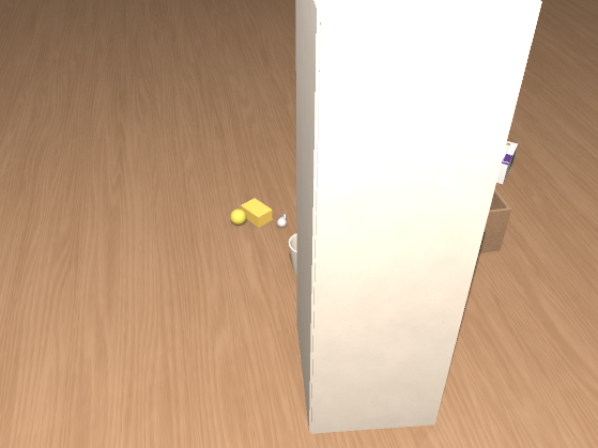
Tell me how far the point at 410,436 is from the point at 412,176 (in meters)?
0.530

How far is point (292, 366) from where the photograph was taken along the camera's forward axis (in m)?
1.157

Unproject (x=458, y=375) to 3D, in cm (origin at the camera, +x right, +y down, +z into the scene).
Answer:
(30.1, 28.7, 114.0)

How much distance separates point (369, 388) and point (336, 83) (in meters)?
0.536

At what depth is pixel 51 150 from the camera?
178.0cm

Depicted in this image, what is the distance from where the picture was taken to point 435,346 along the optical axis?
36.36 inches

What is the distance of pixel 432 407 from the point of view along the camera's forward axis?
3.358 feet

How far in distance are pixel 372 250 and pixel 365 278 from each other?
1.95 inches

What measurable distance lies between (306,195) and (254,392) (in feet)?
1.493

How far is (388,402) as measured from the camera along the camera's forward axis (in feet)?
3.292

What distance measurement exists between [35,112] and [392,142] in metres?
1.608

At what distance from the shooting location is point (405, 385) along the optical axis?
978mm

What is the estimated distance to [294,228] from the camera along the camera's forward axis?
1.491 metres

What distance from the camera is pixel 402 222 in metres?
0.766

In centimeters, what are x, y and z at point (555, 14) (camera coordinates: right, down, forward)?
(109.3, -89.1, 263.6)

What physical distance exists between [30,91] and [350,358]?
5.451 feet

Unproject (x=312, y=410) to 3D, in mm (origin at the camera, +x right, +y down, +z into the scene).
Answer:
(23, 309, 999)

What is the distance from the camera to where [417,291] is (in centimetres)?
84.5
